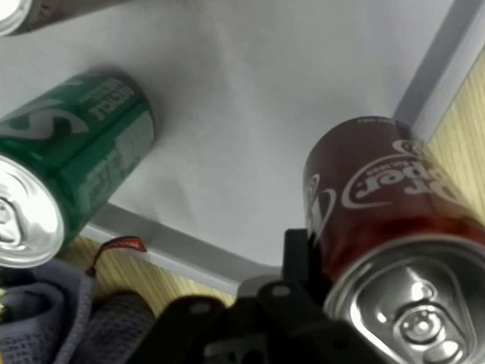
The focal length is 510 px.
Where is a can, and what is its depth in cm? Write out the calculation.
Position in the image: (28, 177)
Opposite edges: (4, 117), (93, 214)
Size in the image = √((93 - 4)² + (214 - 117)²) = 132 px
Actual size ≈ 5.2 cm
Depth = focal length × actual size / size in the image = 510 × 5.2 / 132 = 20.1 cm
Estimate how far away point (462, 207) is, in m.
0.14
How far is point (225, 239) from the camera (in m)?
0.32
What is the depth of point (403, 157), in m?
0.17
